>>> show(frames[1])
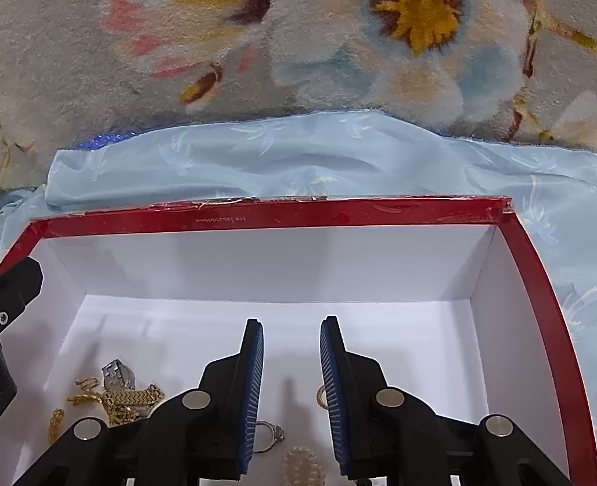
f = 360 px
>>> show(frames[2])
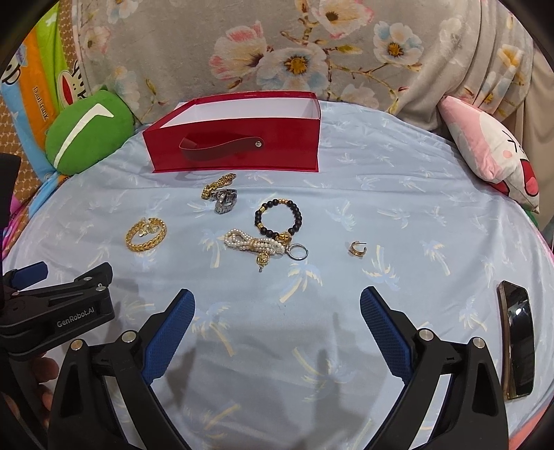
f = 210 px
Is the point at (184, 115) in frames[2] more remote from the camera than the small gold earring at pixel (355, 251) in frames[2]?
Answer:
yes
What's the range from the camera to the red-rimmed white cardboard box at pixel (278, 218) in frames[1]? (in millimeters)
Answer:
roughly 197 mm
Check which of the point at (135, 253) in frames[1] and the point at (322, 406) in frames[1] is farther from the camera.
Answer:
the point at (135, 253) in frames[1]
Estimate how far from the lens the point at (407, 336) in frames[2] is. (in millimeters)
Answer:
roughly 66 mm
